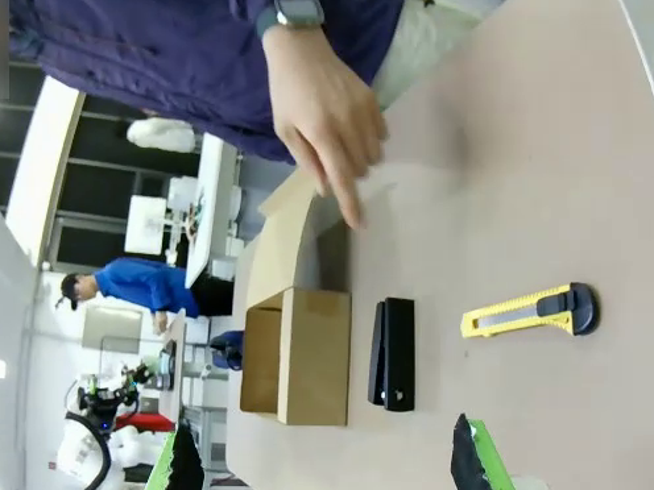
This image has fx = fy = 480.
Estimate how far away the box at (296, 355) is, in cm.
62.6
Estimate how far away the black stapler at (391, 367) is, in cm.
50.6
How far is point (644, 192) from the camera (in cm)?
26.3
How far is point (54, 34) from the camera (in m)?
0.597
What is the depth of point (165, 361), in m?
2.589
